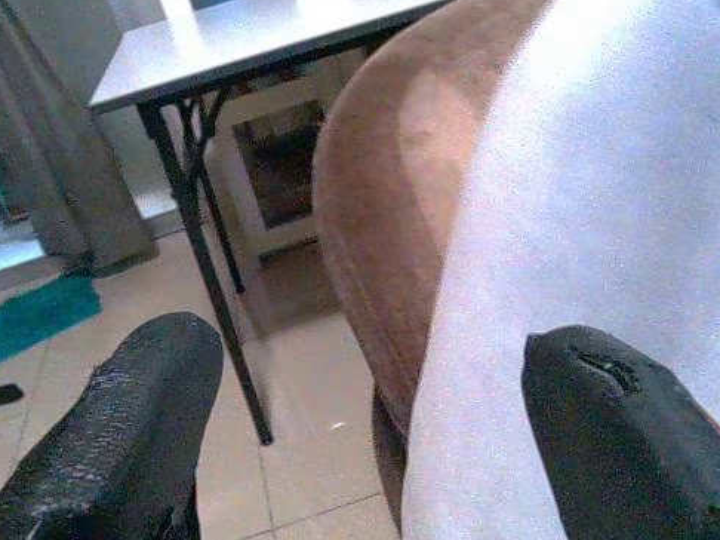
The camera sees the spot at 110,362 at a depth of 0.077 m.
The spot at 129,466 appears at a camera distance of 0.060 m.
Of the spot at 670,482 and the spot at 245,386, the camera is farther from the spot at 245,386.
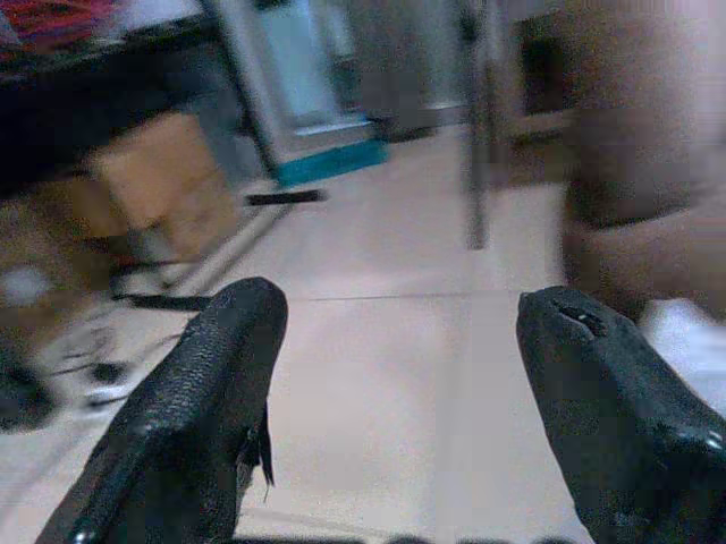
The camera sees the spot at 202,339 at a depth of 0.071 m.
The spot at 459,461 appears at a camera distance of 0.741 m.
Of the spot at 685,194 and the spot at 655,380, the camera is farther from the spot at 685,194.
